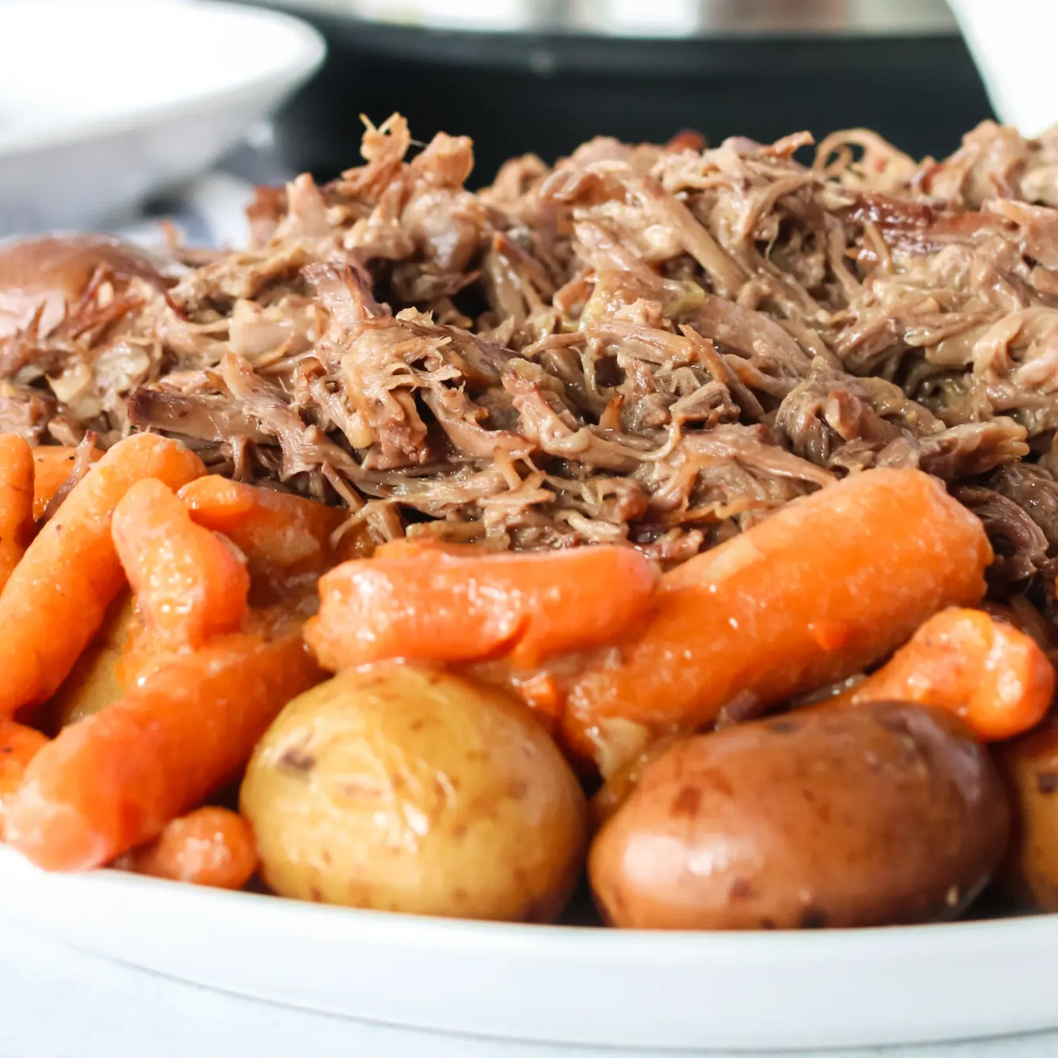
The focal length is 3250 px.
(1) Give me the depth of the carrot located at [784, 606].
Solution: 43.4 centimeters
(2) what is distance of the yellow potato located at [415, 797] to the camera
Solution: 40.2 centimeters
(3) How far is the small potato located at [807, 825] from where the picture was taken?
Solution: 39.2 centimeters
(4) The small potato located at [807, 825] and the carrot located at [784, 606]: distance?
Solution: 4.7 centimeters
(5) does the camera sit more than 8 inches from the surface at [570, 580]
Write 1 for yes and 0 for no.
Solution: 1
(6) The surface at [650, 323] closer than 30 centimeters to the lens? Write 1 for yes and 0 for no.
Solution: 0
